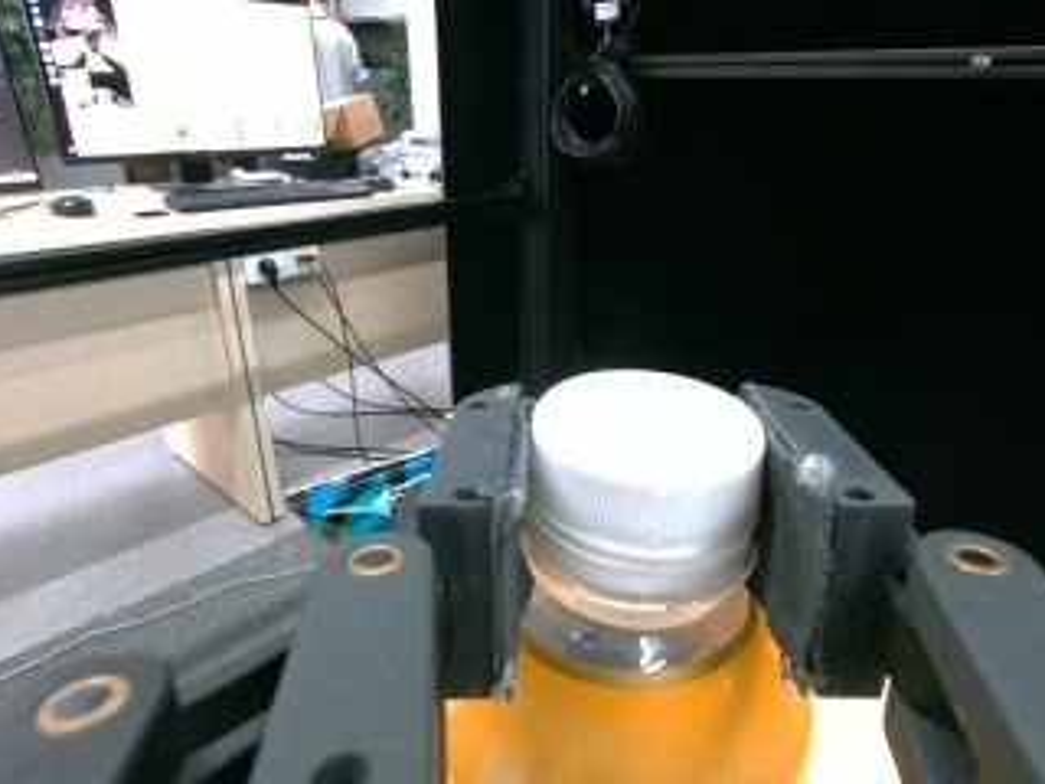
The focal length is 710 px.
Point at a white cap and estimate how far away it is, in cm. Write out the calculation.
Location: (648, 442)
Edge pixels: (531, 474), (759, 494)
Span in the image = √((759 − 531)² + (494 − 474)²) = 229 px
Real span ≈ 2.8 cm
Distance = focal length × real span / span in the image = 710 × 2.8 / 229 = 8.7 cm
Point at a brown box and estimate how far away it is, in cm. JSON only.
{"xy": [351, 112], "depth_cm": 184.9}
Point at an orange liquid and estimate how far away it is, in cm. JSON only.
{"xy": [710, 726], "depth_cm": 8.7}
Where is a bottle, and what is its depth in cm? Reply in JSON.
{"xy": [654, 694], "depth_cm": 8.6}
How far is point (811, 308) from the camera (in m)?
1.19
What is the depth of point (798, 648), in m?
0.08
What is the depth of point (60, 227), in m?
1.26
